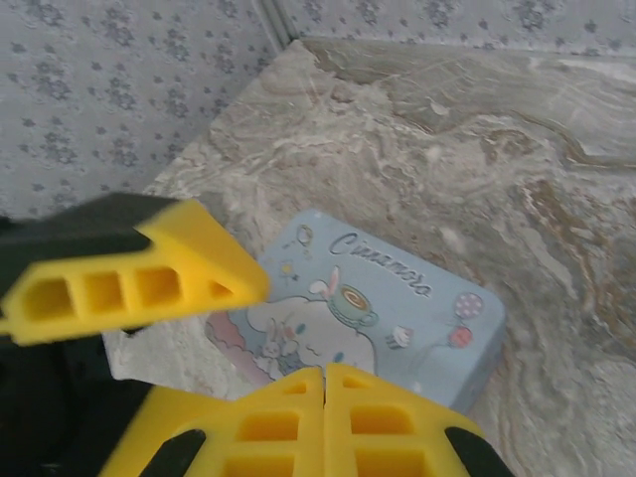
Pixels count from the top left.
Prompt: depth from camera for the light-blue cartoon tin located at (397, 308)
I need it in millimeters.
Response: 241 mm

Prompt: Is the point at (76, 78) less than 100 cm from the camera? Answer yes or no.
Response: Yes

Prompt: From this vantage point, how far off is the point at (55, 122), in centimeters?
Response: 52.0 cm

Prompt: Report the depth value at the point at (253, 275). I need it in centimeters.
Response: 11.3 cm

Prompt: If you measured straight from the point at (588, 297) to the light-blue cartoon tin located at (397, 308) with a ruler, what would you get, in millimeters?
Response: 147 mm

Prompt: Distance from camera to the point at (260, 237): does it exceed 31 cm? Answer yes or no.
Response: Yes

